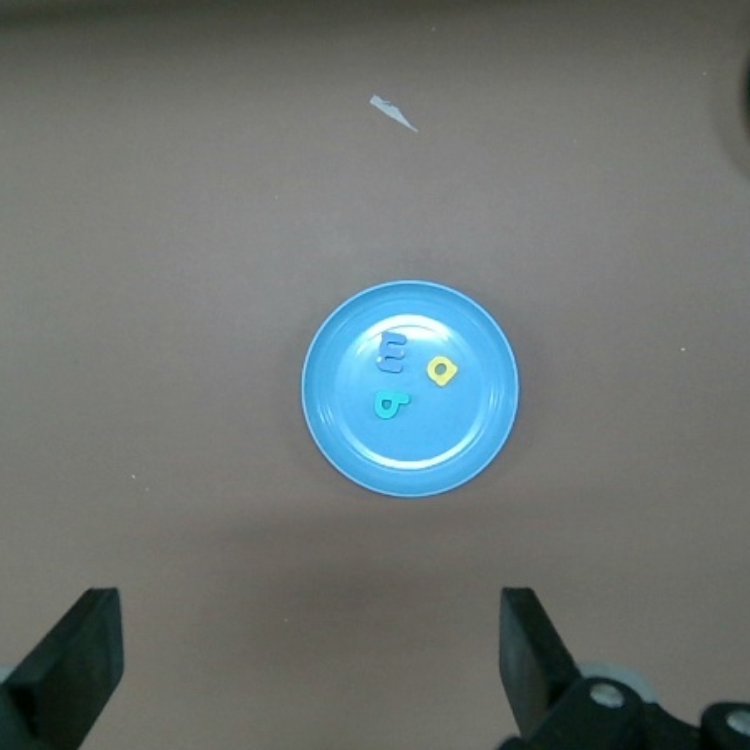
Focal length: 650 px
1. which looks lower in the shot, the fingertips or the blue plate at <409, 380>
the fingertips
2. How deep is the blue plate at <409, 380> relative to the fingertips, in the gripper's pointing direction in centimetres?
~44.2 centimeters
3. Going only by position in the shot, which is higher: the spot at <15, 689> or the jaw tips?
the jaw tips
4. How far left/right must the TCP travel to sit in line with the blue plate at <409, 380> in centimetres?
right 6.1 centimeters
